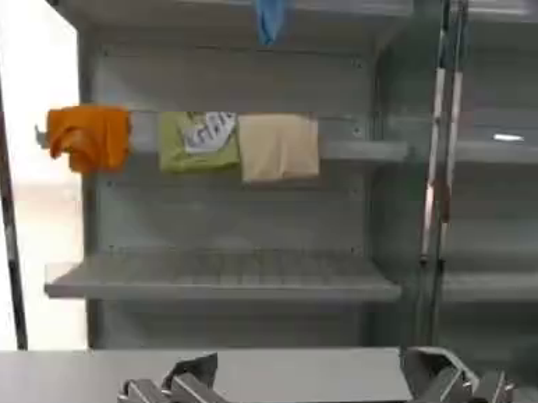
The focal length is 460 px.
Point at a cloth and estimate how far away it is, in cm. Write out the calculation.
Position in the image: (89, 128)
Edge pixels: (48, 138), (128, 138)
Size in pixels = 128 − 48 = 80 px
Real size ≈ 18.5 cm
Depth = focal length × real size ÷ size in pixels = 460 × 18.5 ÷ 80 = 106.4 cm
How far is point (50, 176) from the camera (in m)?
1.647
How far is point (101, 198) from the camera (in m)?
1.471
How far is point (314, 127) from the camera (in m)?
1.120
